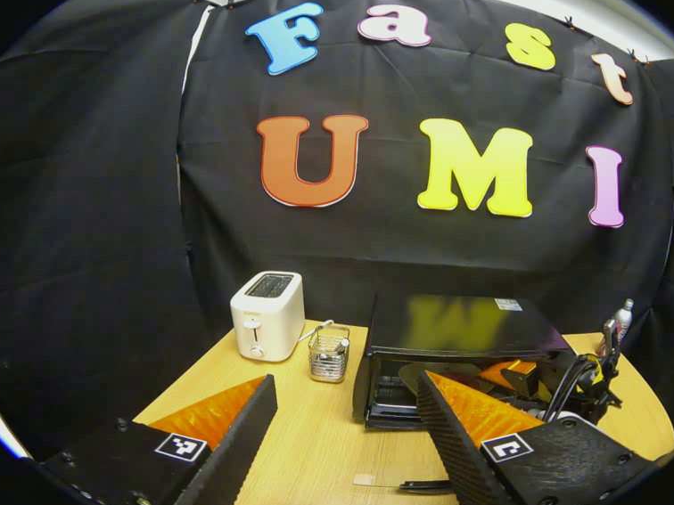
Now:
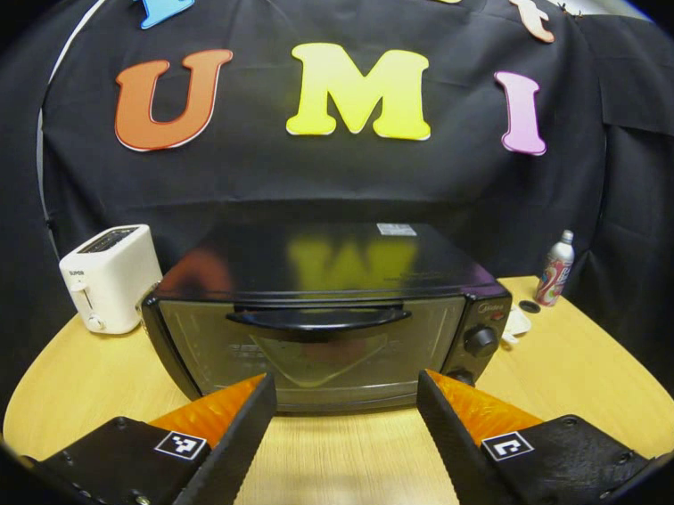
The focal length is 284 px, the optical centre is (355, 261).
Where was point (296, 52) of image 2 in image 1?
[423, 127]
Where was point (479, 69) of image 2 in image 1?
[573, 145]
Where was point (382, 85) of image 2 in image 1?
[495, 164]
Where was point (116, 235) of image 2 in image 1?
[272, 280]
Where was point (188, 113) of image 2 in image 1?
[333, 177]
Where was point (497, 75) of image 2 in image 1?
[589, 150]
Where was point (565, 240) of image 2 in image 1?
[626, 307]
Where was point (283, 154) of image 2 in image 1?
[413, 223]
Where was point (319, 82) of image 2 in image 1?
[444, 160]
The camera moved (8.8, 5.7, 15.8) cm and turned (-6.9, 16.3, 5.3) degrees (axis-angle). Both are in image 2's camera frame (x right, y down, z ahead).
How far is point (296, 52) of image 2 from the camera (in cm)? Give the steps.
Match in image 1: (423, 127)
Lens distortion: too large to triangulate
Estimated depth ≈ 45.4 cm
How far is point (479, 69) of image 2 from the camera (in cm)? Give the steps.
Match in image 1: (573, 145)
Lens distortion: too large to triangulate
Estimated depth ≈ 52.3 cm
